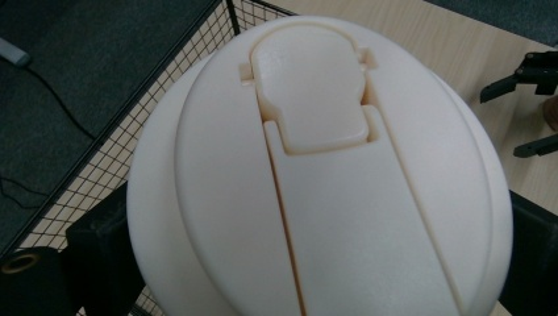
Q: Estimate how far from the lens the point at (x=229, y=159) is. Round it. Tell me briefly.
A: 6 centimetres.
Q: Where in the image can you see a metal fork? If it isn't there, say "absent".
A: absent
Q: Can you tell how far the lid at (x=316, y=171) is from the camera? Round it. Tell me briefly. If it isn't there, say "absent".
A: Around 6 centimetres.
